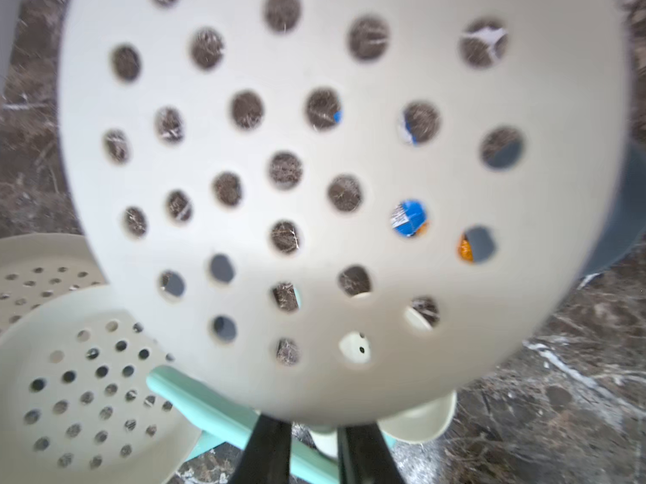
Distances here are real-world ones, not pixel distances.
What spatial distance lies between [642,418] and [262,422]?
282 millimetres

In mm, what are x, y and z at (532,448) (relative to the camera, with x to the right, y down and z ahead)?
(157, 145, 224)

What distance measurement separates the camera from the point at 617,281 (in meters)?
0.214

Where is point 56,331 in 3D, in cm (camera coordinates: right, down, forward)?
(-13.0, 4.0, 13.7)

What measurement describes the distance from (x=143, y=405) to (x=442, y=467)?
22.7 centimetres

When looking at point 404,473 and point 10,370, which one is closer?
point 10,370

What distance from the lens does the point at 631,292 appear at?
212mm

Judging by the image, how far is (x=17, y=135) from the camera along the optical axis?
37.7cm

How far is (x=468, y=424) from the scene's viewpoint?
23.4 centimetres

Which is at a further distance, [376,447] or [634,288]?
[634,288]

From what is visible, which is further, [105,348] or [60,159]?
[60,159]

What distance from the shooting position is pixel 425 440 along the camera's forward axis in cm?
20.9

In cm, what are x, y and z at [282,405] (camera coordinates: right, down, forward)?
(-0.9, 3.5, 6.7)

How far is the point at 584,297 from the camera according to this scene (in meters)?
0.219

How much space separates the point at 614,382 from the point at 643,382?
0.017m

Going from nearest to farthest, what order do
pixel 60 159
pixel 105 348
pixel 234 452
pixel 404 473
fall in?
1. pixel 105 348
2. pixel 404 473
3. pixel 234 452
4. pixel 60 159

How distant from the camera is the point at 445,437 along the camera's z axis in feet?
0.781

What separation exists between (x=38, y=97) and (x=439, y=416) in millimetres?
573

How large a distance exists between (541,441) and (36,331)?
0.326 meters

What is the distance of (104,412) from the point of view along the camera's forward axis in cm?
14.8

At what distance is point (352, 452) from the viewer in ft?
0.218

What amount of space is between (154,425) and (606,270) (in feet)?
1.037

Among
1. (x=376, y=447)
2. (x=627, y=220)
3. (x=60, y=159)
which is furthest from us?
(x=60, y=159)
